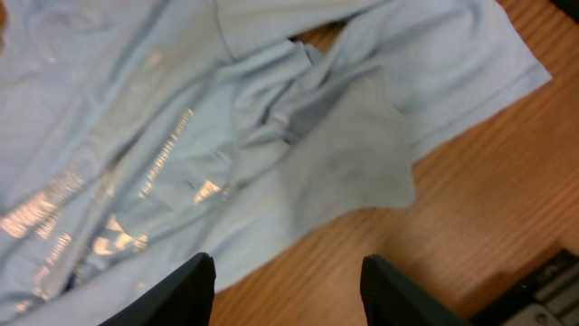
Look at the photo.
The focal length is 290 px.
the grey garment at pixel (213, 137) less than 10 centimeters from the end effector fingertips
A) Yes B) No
B
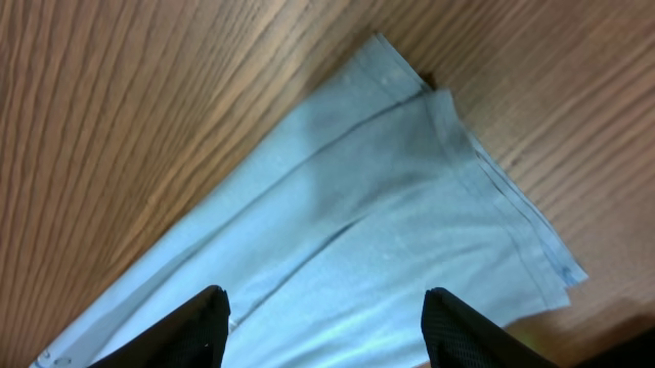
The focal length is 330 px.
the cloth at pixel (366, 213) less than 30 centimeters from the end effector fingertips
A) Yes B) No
A
